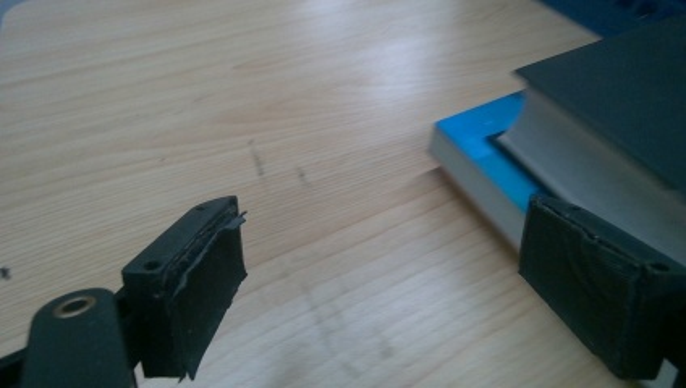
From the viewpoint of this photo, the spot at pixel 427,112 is 23 cm away.
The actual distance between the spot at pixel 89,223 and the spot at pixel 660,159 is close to 24 cm.
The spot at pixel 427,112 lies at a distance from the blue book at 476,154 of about 8 cm.
